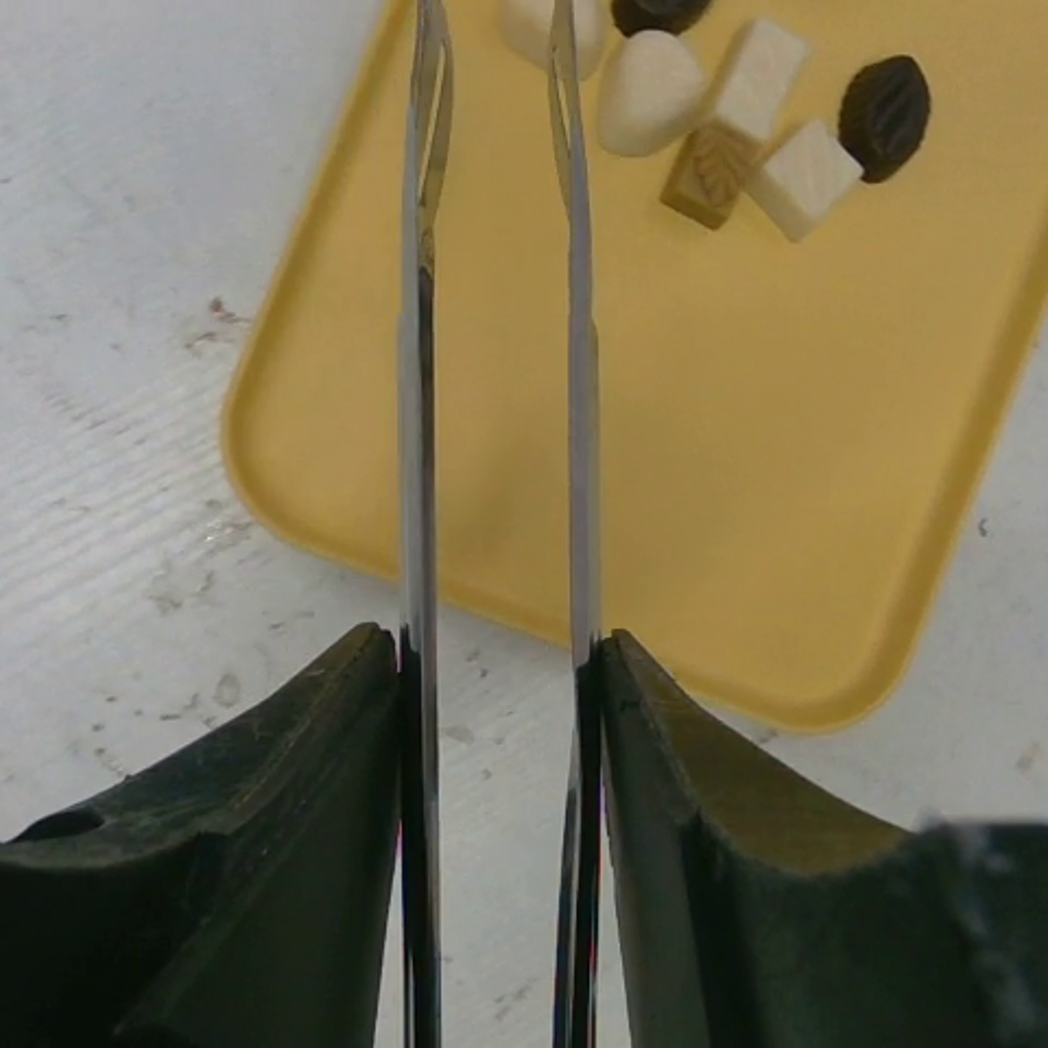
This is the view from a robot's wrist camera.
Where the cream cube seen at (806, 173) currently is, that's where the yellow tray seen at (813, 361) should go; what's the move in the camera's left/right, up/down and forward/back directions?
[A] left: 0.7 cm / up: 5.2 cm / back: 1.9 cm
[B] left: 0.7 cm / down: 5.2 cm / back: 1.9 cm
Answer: [A] left: 0.7 cm / up: 5.2 cm / back: 1.9 cm
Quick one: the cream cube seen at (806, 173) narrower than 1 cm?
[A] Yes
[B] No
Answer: [B] No
